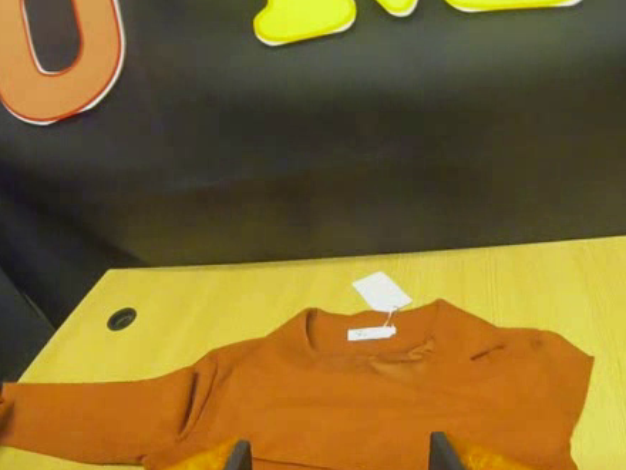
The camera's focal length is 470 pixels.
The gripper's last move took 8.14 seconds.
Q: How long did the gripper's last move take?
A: It took 8.14 seconds.
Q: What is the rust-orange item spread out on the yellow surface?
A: A long-sleeved top
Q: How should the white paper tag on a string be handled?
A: Avoid pulling on it, so the string doesn't snap or tear what it's attached to.
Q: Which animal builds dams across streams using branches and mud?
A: The beaver
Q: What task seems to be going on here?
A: Folding or arranging clothing
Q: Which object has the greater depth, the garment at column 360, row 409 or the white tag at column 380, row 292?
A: white tag
